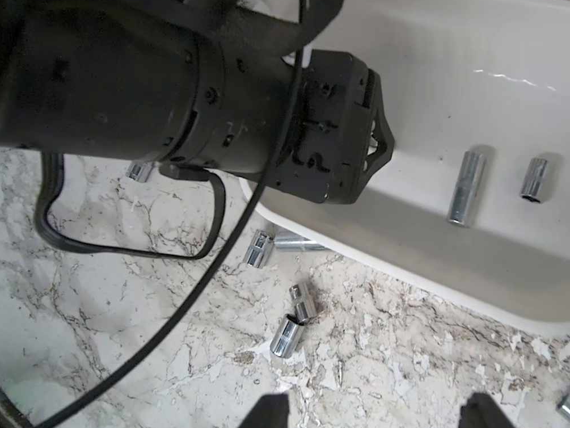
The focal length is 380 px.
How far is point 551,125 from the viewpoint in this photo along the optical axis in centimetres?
22.4

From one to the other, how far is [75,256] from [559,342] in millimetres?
426

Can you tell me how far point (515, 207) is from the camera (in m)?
0.229

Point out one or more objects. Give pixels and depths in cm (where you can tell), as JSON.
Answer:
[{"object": "stubby socket", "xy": [536, 181], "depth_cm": 21.6}, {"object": "lone socket", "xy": [136, 172]}, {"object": "long socket", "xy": [467, 187], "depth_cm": 23.5}]

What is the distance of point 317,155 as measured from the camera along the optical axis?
16.9cm

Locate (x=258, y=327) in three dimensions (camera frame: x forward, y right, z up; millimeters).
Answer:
(313, -17, -82)

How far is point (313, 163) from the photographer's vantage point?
0.173 meters

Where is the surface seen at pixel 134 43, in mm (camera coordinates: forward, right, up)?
(116, -40, 44)

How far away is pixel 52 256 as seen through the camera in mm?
440

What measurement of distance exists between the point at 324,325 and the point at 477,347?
109 mm

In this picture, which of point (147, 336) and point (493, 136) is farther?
point (147, 336)

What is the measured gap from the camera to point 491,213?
0.236 m

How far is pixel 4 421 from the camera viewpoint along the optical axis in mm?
423

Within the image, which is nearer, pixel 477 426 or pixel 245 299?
pixel 477 426

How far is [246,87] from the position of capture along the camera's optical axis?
0.143 metres

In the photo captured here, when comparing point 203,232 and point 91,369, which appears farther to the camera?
point 91,369

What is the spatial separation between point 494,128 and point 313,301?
0.580 ft

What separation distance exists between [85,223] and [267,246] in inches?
8.42
